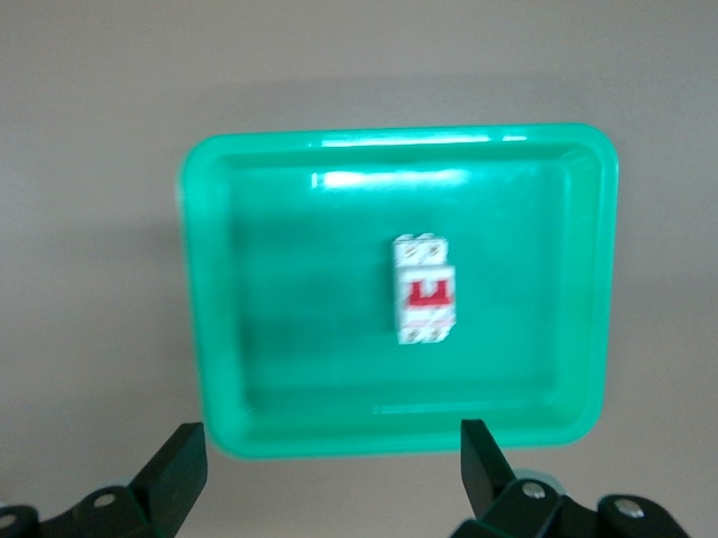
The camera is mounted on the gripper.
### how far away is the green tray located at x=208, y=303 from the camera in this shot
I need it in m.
around 0.352m

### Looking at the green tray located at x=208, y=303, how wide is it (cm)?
around 33.7cm

